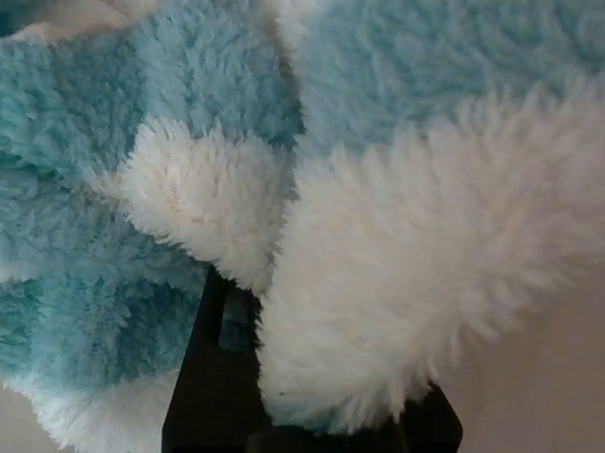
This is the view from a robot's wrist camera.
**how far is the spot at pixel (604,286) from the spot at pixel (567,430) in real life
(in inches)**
2.1 in

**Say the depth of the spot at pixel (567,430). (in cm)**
15.7 cm

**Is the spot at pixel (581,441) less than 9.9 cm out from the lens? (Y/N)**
N

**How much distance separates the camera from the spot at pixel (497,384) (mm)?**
158 mm

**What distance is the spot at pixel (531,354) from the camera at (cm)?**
16.3 cm

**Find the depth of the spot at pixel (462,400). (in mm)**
154 mm

